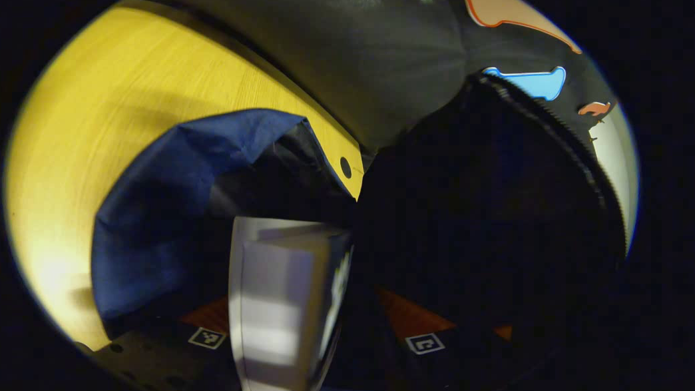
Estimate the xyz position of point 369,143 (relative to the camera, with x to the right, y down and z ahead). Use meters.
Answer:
(0.057, -0.148, 0.522)

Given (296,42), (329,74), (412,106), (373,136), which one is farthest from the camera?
(373,136)

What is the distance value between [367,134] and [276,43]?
0.315m

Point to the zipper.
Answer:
(567, 140)

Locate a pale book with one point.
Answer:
(284, 306)

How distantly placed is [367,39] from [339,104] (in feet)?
0.564

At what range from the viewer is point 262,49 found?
22.0 cm

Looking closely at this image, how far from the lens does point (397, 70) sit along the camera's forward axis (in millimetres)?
276

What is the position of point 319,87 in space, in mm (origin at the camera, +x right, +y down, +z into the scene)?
(-41, -208, 318)

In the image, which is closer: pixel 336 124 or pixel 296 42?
pixel 296 42

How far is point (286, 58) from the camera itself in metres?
0.240

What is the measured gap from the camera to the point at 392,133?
47.4cm

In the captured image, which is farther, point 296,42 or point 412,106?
point 412,106

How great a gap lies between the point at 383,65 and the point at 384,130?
21.0cm

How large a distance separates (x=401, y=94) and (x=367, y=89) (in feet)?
0.219

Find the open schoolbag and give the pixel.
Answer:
[161, 200]

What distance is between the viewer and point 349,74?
0.934ft

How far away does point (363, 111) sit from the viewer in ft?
1.298

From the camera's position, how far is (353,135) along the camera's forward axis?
1.597 feet

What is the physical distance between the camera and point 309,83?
30.6 cm
